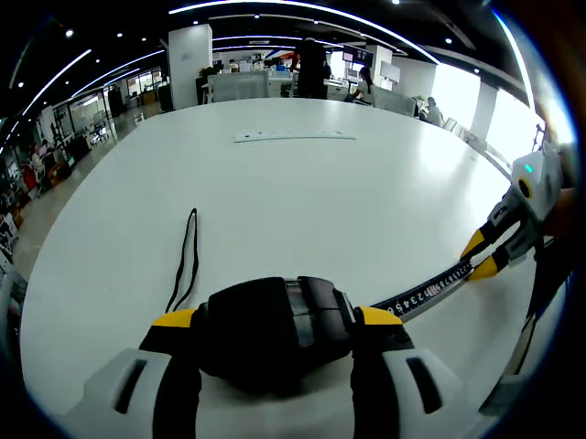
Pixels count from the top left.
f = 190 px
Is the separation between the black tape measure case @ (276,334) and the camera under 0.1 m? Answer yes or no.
Yes.
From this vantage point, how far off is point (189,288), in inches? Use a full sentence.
From where the picture was taken, point (189,288) is about 5.8 in away.
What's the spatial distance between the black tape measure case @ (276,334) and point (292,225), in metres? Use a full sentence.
A straight line from the black tape measure case @ (276,334) to point (292,225) would be 0.154 m long.
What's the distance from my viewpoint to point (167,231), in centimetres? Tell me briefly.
The range from the camera to point (167,231) is 19.6 cm.
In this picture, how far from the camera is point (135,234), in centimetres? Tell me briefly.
The camera is separated from point (135,234) by 18.8 cm.
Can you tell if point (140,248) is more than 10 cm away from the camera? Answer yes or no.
Yes.
